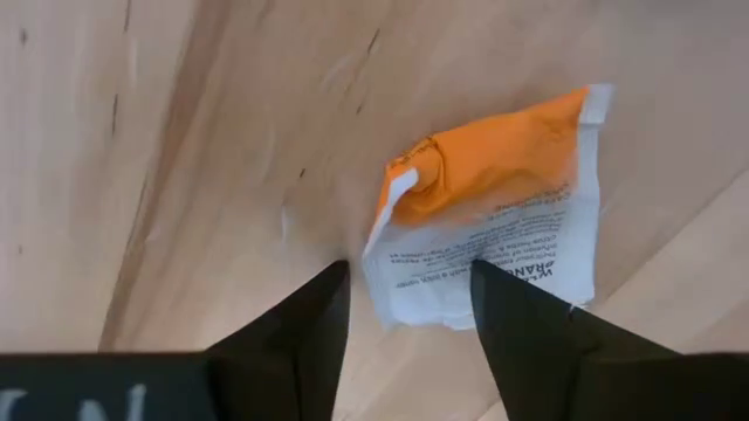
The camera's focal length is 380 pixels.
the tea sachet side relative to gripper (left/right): right
